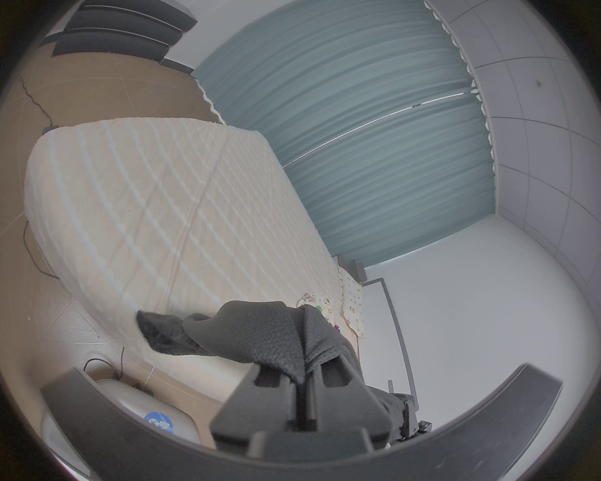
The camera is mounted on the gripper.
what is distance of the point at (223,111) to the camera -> I'd say 1398 millimeters.
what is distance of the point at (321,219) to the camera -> I'd say 1923 millimeters.
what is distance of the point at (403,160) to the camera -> I'd say 1417 millimeters.
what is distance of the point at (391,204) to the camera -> I'd say 1693 millimeters.
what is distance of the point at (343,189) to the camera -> I'd say 1694 millimeters.
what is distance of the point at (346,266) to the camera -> I'd say 2201 millimeters.
